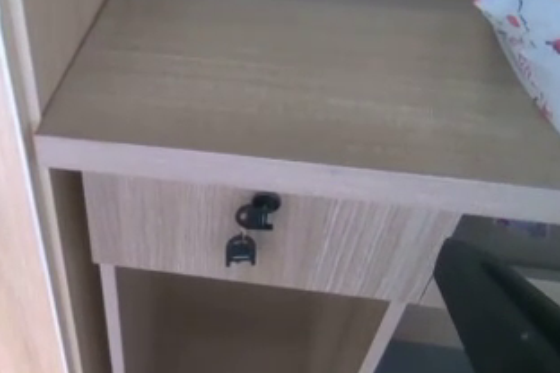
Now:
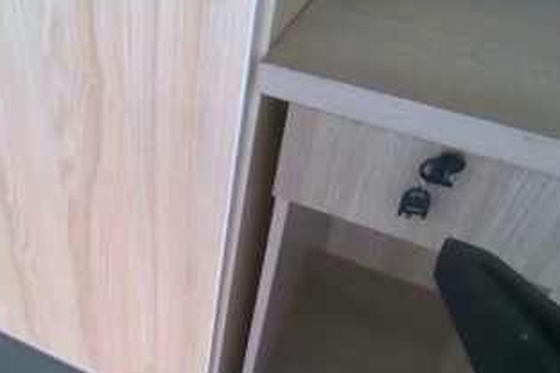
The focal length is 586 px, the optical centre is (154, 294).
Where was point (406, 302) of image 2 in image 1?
[265, 301]
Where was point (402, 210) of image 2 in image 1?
[230, 259]
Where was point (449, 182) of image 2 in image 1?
[269, 224]
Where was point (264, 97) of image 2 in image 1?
[52, 170]
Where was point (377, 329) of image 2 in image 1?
[244, 337]
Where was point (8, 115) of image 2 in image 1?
out of view
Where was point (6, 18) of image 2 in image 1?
out of view
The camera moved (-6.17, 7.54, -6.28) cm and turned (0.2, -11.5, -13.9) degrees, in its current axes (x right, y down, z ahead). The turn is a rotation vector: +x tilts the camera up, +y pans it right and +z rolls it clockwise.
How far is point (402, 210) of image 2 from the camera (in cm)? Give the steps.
In image 1: (230, 259)
Lens distortion: small
Without the rotation = (230, 259) rotated by (-0.2, 11.5, 13.9) degrees = (360, 294)
Disparity in y = 294 − 210 = 84 px
Pixels from centre = 294 − 294 = 0 px
Depth = (focal length × move down − pixels from centre × move ahead) / disparity = (586 × 7.54 − 0 × (-6.28)) / 84 = (4418.44 − 0) / 84 = 4418.44 / 84 = 52.6 cm
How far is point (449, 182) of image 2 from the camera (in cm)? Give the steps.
In image 1: (269, 224)
Lens distortion: small
Without the rotation = (269, 224) rotated by (-0.2, 11.5, 13.9) degrees = (411, 268)
Disparity in y = 268 − 182 = 86 px
Pixels from centre = 268 − 294 = -26 px
Depth = (focal length × move down − pixels from centre × move ahead) / disparity = (586 × 7.54 − (-26) × (-6.28)) / 86 = (4418.44 − 163.28) / 86 = 4255.16 / 86 = 49.5 cm
